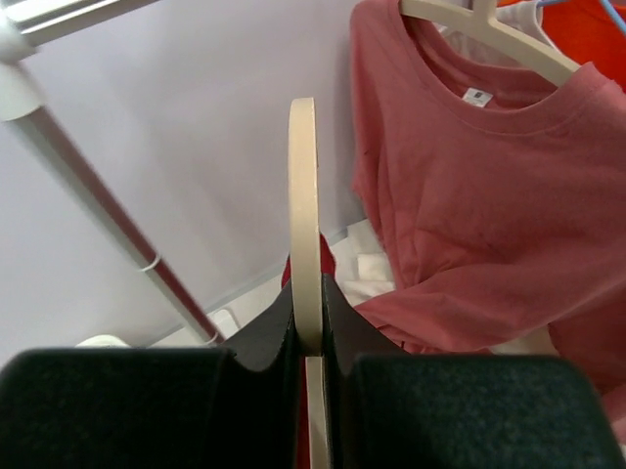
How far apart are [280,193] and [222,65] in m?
0.224

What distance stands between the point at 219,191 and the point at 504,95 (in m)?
0.390

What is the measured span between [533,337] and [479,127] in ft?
0.760

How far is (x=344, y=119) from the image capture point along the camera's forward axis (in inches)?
22.82

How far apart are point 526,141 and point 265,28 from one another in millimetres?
314

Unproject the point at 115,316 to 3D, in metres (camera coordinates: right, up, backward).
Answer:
(-0.333, -0.131, -0.627)

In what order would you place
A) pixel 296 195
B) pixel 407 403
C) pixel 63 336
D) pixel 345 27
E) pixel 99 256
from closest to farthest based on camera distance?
pixel 407 403 < pixel 296 195 < pixel 345 27 < pixel 99 256 < pixel 63 336

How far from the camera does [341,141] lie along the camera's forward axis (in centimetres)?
60.6

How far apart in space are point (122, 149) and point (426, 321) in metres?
0.440

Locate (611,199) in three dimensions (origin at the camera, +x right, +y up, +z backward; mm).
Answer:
(195, 25, -250)

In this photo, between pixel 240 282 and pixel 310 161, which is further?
pixel 240 282

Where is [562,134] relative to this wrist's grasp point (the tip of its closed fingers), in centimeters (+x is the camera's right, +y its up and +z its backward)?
(16.8, 8.7, -10.7)

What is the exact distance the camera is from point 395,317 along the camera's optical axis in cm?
54.5

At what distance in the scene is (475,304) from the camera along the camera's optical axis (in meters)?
0.430

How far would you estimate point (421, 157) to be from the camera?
1.503ft

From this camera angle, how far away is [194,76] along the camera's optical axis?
0.438 m

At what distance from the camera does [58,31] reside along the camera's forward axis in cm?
17.0

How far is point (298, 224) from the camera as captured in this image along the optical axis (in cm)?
9.0

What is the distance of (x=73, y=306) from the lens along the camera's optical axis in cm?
57.6

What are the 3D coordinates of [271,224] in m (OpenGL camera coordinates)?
(-0.078, 0.022, -0.654)

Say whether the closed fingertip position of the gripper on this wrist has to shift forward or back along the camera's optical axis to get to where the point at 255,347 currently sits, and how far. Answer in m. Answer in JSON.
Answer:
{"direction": "back", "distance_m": 0.069}

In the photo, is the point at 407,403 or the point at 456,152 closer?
the point at 407,403

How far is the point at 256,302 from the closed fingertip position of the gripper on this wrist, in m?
0.571

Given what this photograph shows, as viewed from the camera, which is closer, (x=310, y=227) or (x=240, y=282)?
(x=310, y=227)

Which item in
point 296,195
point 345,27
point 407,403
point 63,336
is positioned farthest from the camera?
point 63,336

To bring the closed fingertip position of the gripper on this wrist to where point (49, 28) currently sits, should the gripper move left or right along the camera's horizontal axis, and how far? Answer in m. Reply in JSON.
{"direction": "left", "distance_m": 0.117}

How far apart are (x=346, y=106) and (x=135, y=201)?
0.327 meters
